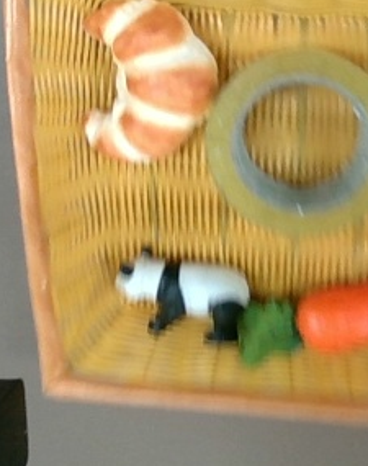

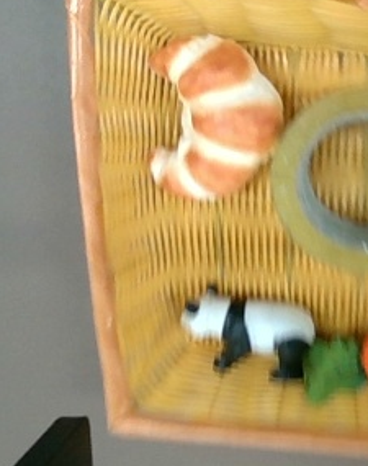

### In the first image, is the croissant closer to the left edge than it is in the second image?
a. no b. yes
b.

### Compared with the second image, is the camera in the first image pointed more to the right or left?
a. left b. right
b.

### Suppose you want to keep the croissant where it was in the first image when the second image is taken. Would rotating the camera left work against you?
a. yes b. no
a.

